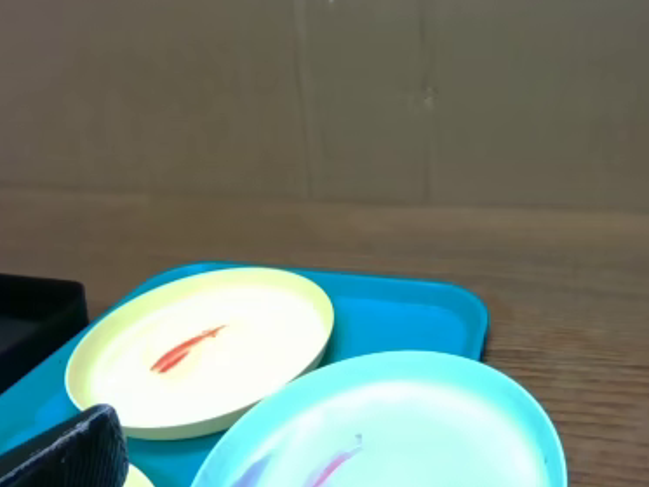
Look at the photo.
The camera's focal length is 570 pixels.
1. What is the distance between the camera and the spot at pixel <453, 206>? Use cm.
Roughly 62.6 centimeters from the viewpoint.
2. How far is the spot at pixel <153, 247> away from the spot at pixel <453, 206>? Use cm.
Best guess: 32.9 centimeters.
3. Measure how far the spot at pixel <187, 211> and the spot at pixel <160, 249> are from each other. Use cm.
roughly 10.2 centimeters
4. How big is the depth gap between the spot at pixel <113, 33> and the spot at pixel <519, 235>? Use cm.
That's about 17.8 centimeters.
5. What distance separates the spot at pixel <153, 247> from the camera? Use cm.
Looks like 62.9 centimeters.
